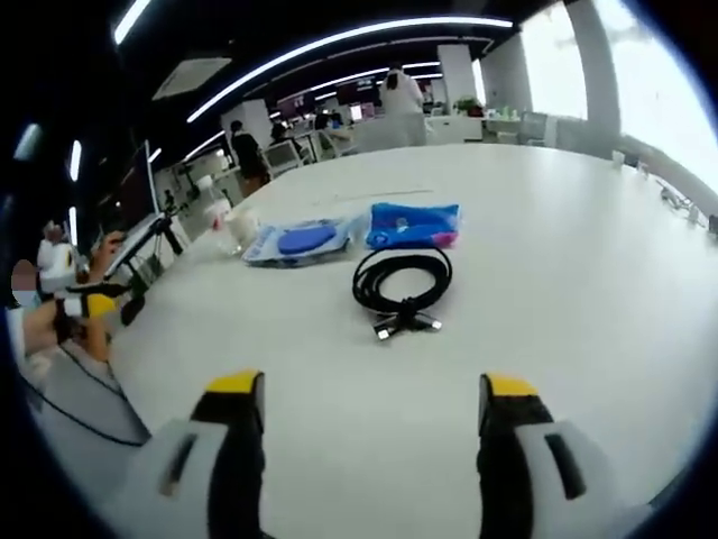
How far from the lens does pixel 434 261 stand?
0.878 feet

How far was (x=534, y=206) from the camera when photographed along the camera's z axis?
0.34 m

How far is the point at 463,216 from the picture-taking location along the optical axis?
0.36 metres

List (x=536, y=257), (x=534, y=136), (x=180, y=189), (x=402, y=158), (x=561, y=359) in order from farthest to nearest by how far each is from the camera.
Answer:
(x=180, y=189) > (x=534, y=136) > (x=402, y=158) > (x=536, y=257) > (x=561, y=359)

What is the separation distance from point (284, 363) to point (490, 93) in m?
6.23

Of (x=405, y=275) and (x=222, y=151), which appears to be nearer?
(x=405, y=275)

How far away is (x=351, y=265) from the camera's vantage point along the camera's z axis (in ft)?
1.03

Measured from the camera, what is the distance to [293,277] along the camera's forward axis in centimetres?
32.2

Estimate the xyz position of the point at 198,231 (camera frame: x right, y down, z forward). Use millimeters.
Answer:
(-3203, -758, 3516)

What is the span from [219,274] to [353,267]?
28.2cm

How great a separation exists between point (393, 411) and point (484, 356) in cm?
8.7

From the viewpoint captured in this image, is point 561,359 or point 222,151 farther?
point 222,151

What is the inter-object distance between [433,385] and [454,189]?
0.42 m

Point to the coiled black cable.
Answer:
[402, 286]

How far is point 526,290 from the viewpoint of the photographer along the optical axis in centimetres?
21.1

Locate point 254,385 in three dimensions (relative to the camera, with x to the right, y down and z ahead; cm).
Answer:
(-5.2, 5.2, 8.9)

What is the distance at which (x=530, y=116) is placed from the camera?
1.86 m

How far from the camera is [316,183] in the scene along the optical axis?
72.1 centimetres
